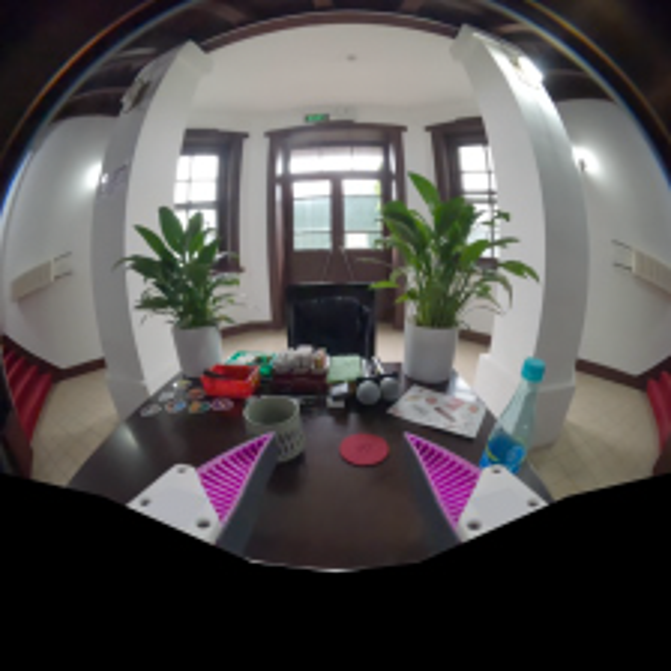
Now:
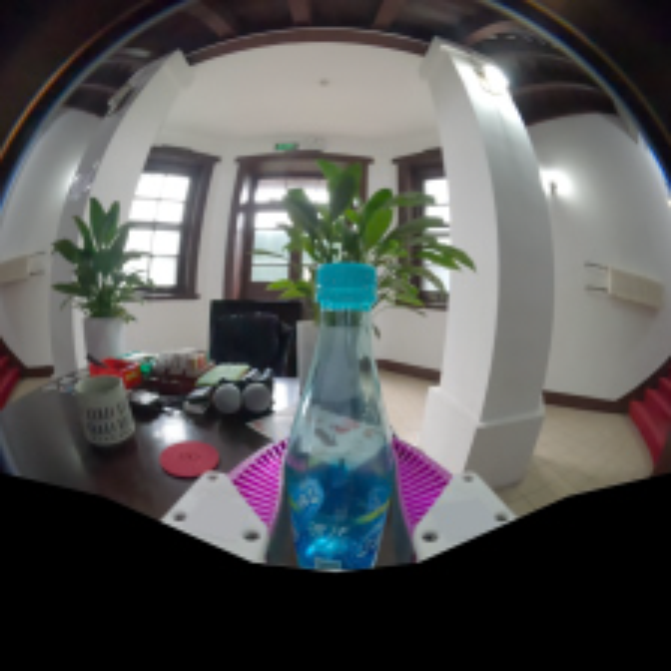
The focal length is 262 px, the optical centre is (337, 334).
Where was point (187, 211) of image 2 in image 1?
[220, 188]
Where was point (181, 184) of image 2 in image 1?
[210, 162]
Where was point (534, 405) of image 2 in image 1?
[568, 376]
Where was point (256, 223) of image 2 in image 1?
[293, 193]
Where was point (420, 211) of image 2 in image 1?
[457, 178]
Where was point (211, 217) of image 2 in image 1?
[247, 191]
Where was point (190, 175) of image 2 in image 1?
[218, 153]
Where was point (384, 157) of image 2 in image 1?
[417, 124]
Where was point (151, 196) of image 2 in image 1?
[181, 178]
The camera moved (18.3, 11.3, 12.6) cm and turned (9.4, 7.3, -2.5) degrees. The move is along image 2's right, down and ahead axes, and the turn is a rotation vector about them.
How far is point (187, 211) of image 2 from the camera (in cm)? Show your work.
Same point in image 1: (220, 188)
Lens distortion: too large to triangulate
Estimated depth ≈ 300.6 cm
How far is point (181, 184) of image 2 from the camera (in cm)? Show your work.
Same point in image 1: (210, 162)
Lens distortion: too large to triangulate
Estimated depth ≈ 284.6 cm
